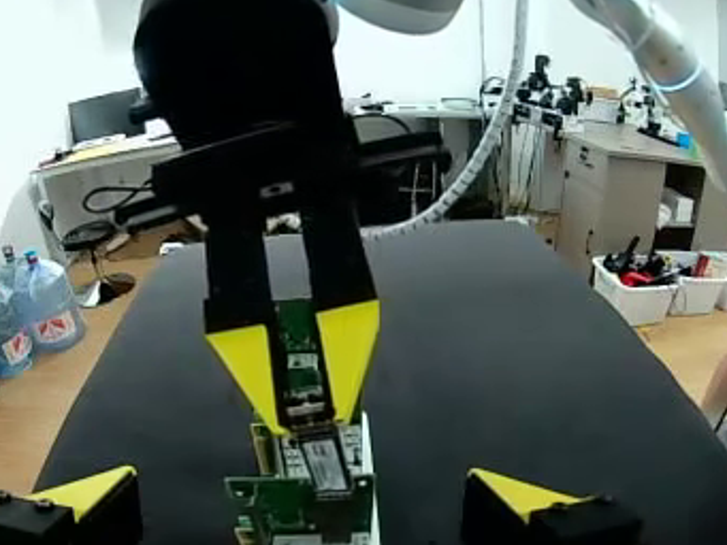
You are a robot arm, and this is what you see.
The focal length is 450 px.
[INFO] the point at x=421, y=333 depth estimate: 0.53 metres
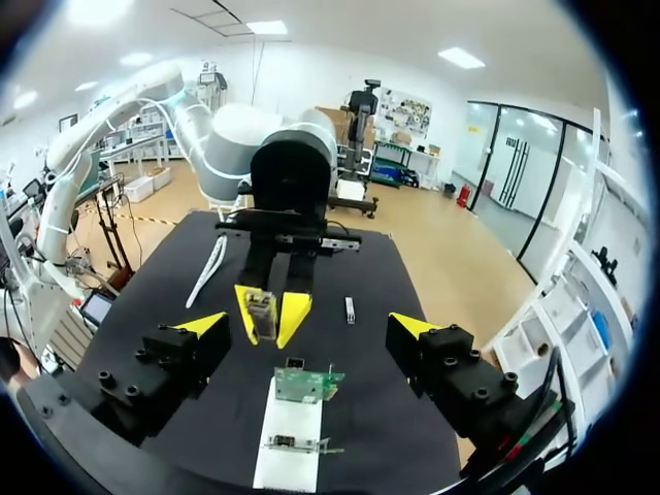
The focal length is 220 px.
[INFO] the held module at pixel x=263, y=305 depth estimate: 0.12 metres
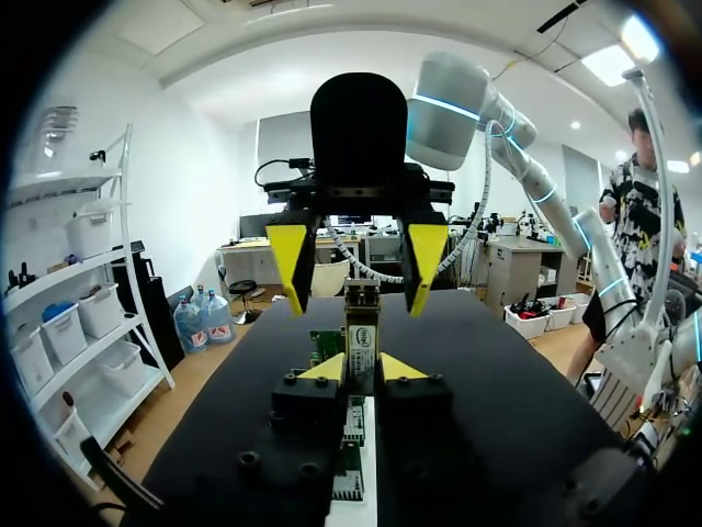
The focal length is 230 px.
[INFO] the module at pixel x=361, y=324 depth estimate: 0.12 metres
